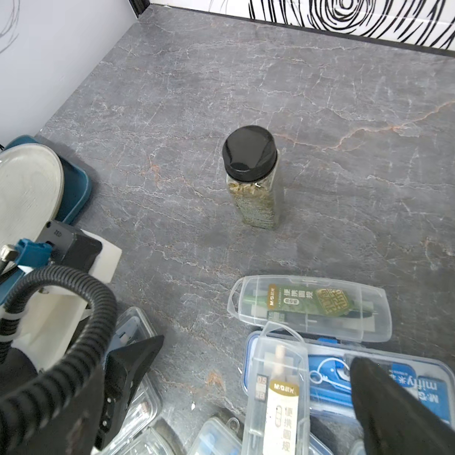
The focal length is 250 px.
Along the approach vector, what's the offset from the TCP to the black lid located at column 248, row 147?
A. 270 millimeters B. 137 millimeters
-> B
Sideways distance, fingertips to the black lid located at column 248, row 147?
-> 15 millimeters right
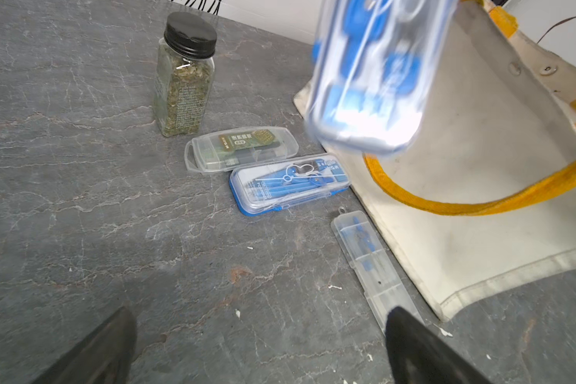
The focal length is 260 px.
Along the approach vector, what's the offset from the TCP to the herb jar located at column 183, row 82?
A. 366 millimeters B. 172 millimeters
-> B
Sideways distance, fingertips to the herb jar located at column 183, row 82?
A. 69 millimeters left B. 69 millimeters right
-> A
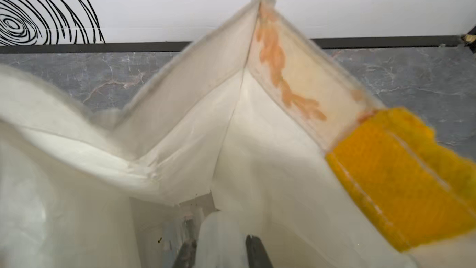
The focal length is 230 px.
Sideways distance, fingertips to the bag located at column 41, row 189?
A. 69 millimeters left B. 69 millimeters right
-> A
